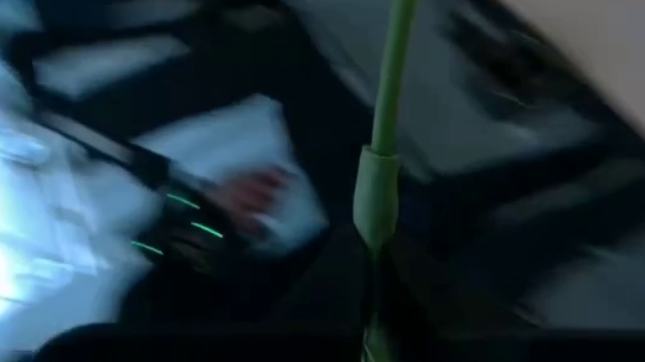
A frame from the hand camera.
### As seen in the photo, which lies farther from the camera: point <622, 140> or point <413, 247>?
[1] point <413, 247>
[2] point <622, 140>
2

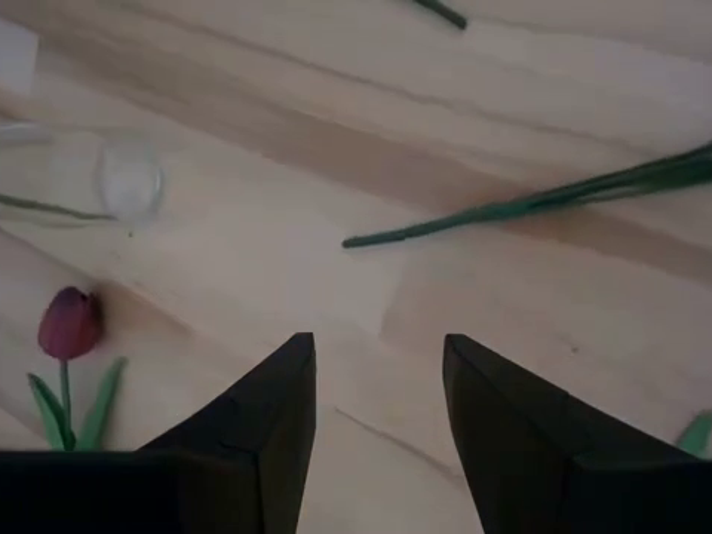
### As seen in the photo, which lies farther from the camera: point <281, 267> or point <702, 407>?
[1] point <702, 407>
[2] point <281, 267>
2

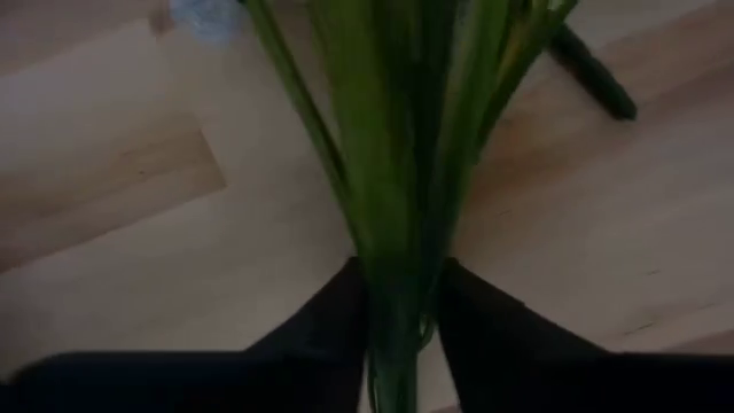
### As seen in the photo, which lies farther from the camera: point <365, 184> or point <319, 283>?
[1] point <319, 283>
[2] point <365, 184>
1

